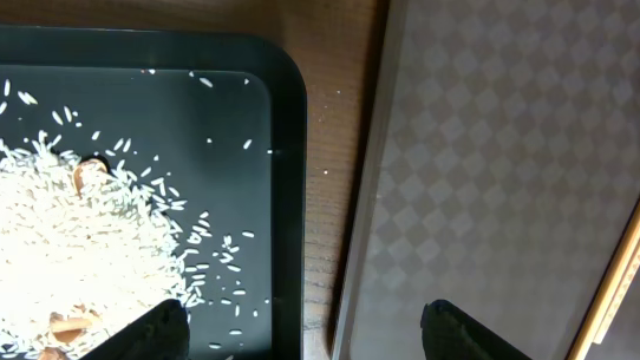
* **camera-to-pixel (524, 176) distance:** 22.9 cm
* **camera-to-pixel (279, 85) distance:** 17.7 cm
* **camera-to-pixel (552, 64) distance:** 22.0 cm
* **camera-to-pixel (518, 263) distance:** 23.9 cm
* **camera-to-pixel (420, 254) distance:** 22.2 cm
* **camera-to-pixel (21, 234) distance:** 16.9 cm
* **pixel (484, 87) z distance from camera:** 21.3 cm
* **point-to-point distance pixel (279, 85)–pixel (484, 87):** 11.5 cm
